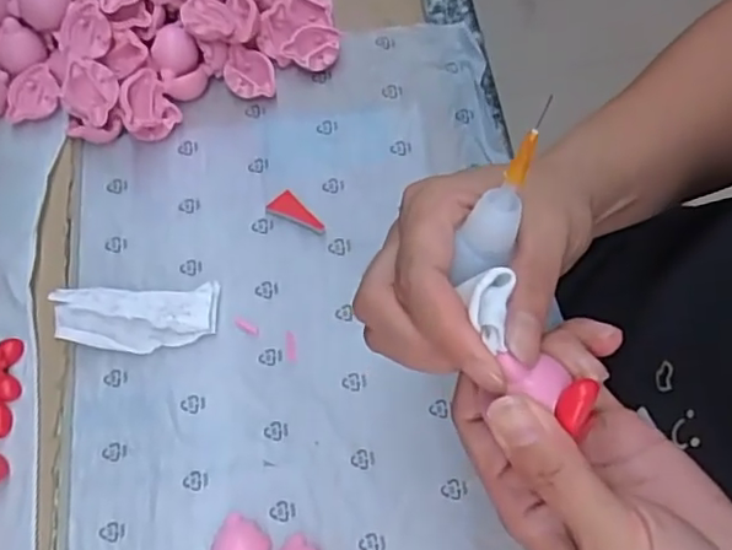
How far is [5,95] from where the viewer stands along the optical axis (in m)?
0.412

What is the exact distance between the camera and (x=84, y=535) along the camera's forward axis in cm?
34.9

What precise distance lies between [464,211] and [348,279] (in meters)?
0.159

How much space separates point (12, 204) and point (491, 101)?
28.6 centimetres

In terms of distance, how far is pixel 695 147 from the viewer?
12.16 inches

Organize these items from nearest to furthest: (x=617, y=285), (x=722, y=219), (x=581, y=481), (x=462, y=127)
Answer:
1. (x=581, y=481)
2. (x=722, y=219)
3. (x=617, y=285)
4. (x=462, y=127)

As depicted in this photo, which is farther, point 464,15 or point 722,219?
point 464,15

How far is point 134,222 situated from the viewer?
0.412 meters

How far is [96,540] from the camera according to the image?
13.68 inches

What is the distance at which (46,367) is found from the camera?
368 mm

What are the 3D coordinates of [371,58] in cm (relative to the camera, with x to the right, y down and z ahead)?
(0.3, -13.4, 44.5)

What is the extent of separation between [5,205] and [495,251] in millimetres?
299

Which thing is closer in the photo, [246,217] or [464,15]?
[246,217]

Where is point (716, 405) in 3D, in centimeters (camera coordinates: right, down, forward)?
(13.5, 5.0, 27.7)

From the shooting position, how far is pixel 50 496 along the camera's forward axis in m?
0.344

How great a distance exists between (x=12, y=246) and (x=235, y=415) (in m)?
0.153

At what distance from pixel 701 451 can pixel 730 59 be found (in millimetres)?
186

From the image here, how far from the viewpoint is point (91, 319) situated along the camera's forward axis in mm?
376

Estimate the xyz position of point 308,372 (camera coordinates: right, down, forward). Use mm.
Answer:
(-29, 50, 370)

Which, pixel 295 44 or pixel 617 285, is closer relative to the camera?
pixel 617 285

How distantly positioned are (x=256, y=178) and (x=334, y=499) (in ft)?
0.605

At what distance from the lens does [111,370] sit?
380 millimetres

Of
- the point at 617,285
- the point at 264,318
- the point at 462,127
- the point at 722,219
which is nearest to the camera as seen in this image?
the point at 722,219
